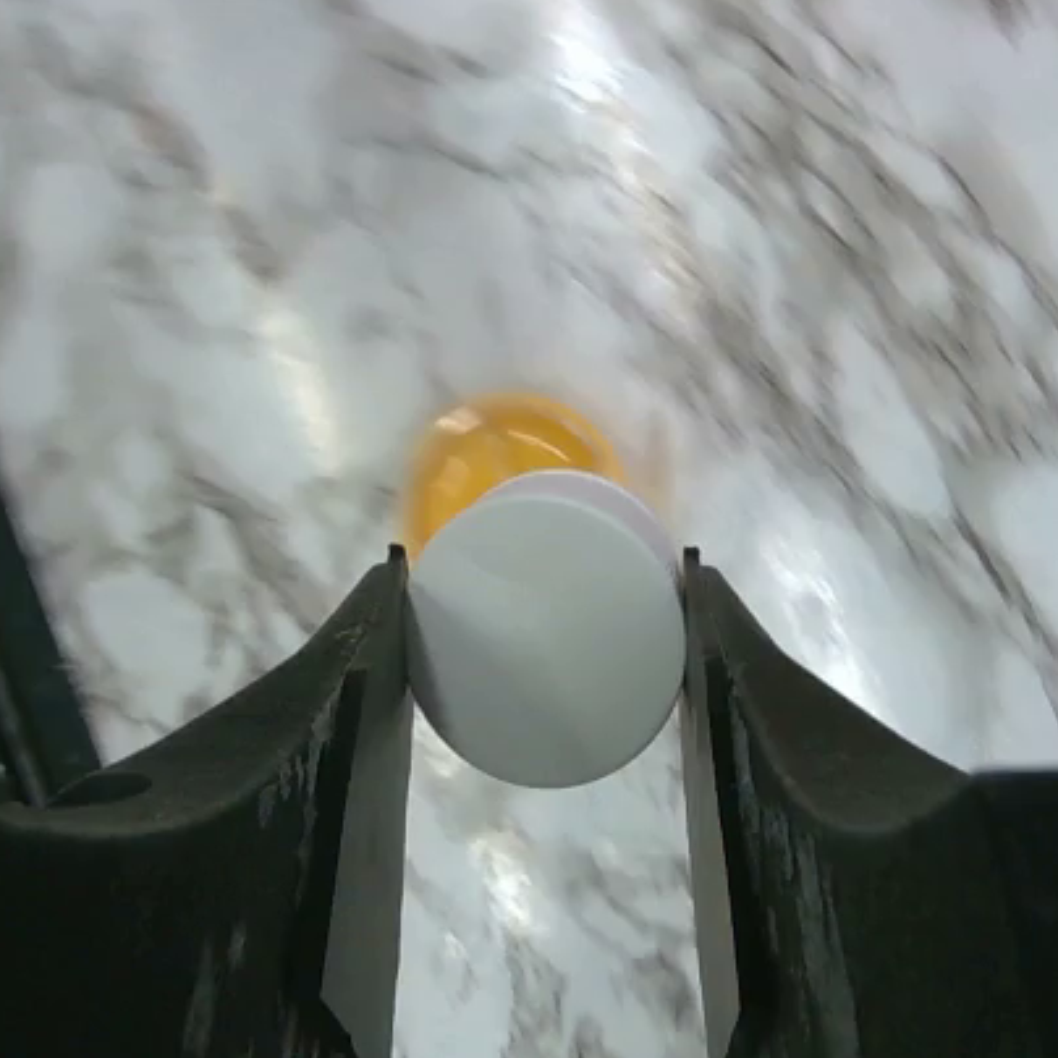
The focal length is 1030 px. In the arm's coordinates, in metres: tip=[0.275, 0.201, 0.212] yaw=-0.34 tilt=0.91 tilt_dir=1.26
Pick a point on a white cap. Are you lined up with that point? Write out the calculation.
White cap: pixel (548, 653)
Going straight down, the gripper lands at: (557, 586)
Offset right in the image ≈ 0.000 m
Offset up in the image ≈ -0.008 m
Image right, in the arm's axes = (cos(yaw), sin(yaw)) = (cos(-0.34), sin(-0.34)) = (0.943, -0.333)
Image up, in the arm's axes = (-sin(yaw), cos(yaw)) = (0.333, 0.943)
Move = offset right × image right + offset up × image up = 0.000 × (0.943, -0.333) + (-0.008) × (0.333, 0.943) = (-0.003, -0.008) m
Target = tip + move = (0.275, 0.201) + (-0.003, -0.008) = (0.272, 0.193) m
Length of the move = √((-0.003)² + (-0.008)²) = 0.009 m
Lined up (within 0.02 m)? 0.009 < 0.02, so yes
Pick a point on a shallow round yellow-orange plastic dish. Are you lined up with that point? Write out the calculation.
Shallow round yellow-orange plastic dish: pixel (496, 438)
Going straight down, the gripper lands at: (557, 586)
Offset right in the image ≈ -0.036 m
Offset up in the image ≈ 0.032 m
Image right, in the arm's axes = (cos(yaw), sin(yaw)) = (cos(-0.34), sin(-0.34)) = (0.943, -0.333)
Image up, in the arm's axes = (-sin(yaw), cos(yaw)) = (0.333, 0.943)
Move = offset right × image right + offset up × image up = -0.036 × (0.943, -0.333) + 0.032 × (0.333, 0.943) = (-0.023, 0.042) m
Target = tip + move = (0.275, 0.201) + (-0.023, 0.042) = (0.252, 0.243) m
Length of the move = √((-0.023)² + 0.042²) = 0.048 m
Lined up (within 0.02 m)? 0.048 ≥ 0.02, so no
